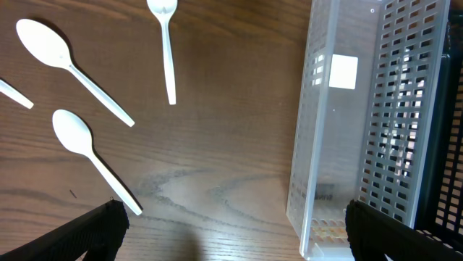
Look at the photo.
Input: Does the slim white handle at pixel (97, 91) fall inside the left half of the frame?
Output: Yes
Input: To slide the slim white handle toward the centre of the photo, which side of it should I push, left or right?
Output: Left
